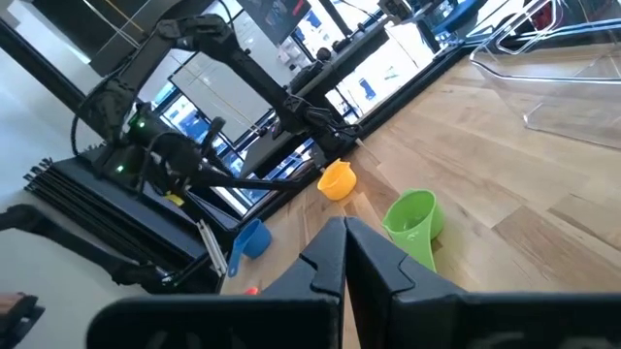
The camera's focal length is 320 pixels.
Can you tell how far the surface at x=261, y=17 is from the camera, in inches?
55.9 in.
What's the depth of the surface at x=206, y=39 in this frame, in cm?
62.7 cm.
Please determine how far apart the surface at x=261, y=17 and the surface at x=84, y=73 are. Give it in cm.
269.4 cm.
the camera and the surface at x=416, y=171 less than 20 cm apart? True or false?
False.
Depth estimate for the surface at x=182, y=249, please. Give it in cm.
279.5 cm.
